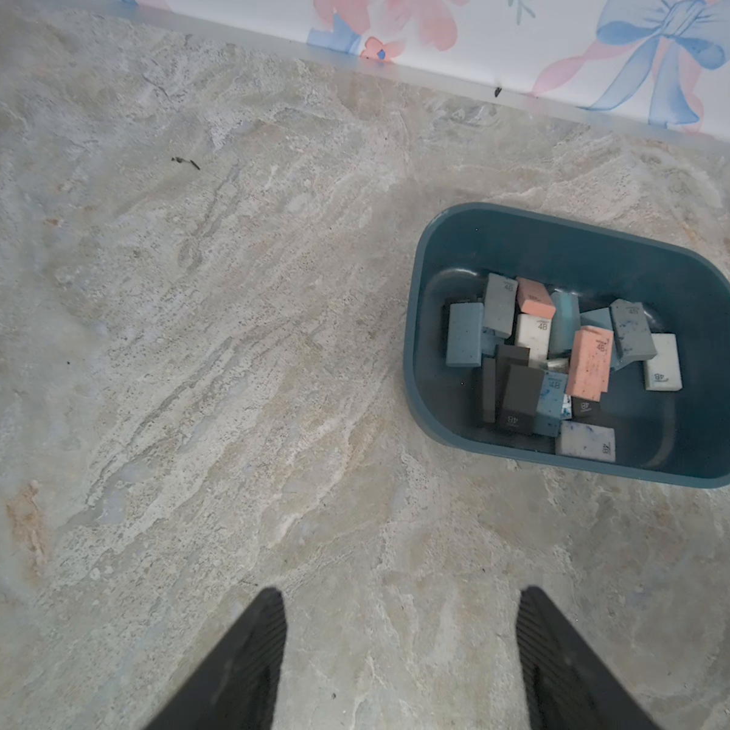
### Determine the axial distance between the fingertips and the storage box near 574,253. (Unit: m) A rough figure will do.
0.26 m

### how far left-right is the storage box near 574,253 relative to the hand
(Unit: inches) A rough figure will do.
5 in to the right

